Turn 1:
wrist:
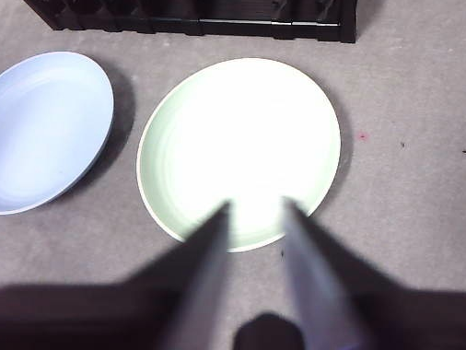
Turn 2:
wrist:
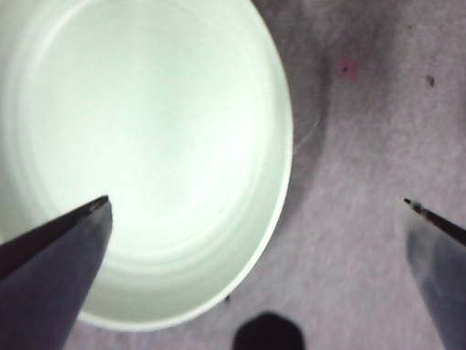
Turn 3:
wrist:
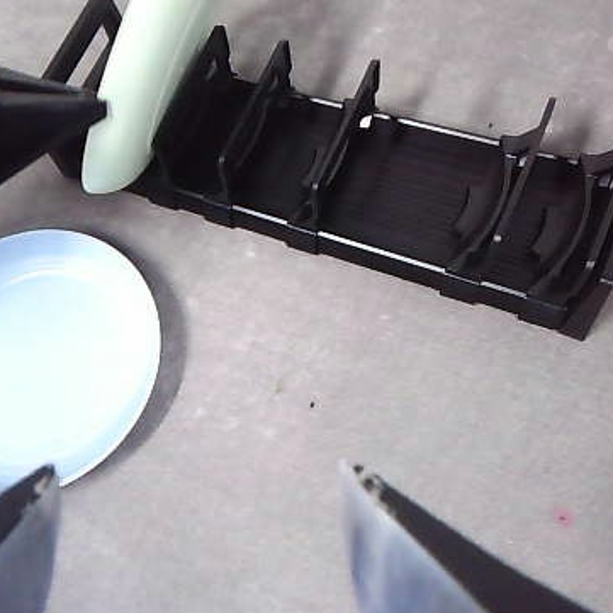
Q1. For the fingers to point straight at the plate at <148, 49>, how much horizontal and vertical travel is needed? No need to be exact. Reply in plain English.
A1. The in-plane displacement between the gripper axis and the plate at <148, 49> amounts to 4cm left and 7cm up.

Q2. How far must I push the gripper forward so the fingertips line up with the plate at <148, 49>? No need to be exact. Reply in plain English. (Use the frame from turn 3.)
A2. Along where the gripper points, the separation between its tips and the plate at <148, 49> is 34cm.

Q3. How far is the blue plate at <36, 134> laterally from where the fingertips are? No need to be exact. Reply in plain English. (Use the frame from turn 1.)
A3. To line the gripper up with the blue plate at <36, 134>, it needs to move 26cm left.

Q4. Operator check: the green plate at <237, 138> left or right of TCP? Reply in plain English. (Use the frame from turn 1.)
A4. With the gripper as reference, the green plate at <237, 138> sits to the left.

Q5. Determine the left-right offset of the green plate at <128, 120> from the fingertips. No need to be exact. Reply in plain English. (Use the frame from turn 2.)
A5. The left-right offset of the green plate at <128, 120> with respect to the end effector is 8cm left.

